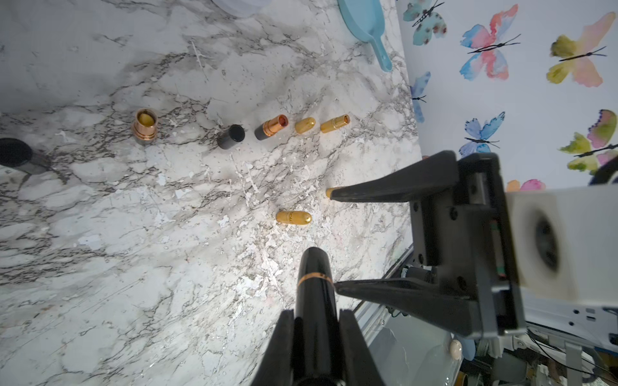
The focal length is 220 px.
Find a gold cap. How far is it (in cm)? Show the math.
Location: (338, 122)
Opposite edges: (320, 129), (349, 118)
Size in pixels = sqrt((349 - 320)^2 + (129 - 118)^2) = 31 px
Physical size: about 5.7 cm
Distance from the camera = focal length * physical size / size in pixels = 220 * 5.7 / 31 = 40.5 cm
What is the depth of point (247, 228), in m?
0.311
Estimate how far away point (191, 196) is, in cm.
26.7
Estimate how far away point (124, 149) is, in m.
0.228
